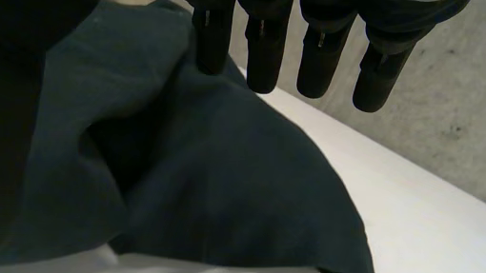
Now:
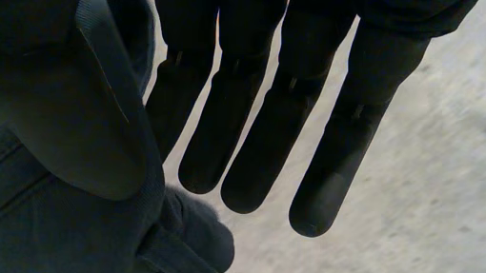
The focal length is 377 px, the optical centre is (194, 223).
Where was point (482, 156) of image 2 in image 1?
out of view
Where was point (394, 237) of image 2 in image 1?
out of view
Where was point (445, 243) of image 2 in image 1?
out of view
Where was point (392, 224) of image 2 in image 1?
out of view
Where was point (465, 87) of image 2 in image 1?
out of view
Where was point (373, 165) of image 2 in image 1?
out of view
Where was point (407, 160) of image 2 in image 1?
out of view
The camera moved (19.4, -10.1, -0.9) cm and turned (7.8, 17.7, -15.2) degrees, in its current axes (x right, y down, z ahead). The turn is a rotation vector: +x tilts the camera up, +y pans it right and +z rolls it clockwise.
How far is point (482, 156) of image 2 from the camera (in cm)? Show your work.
In image 1: out of view, so can't triangulate
Estimated depth ≈ 51.6 cm
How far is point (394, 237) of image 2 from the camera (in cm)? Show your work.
In image 1: out of view, so can't triangulate
Estimated depth ≈ 57.8 cm
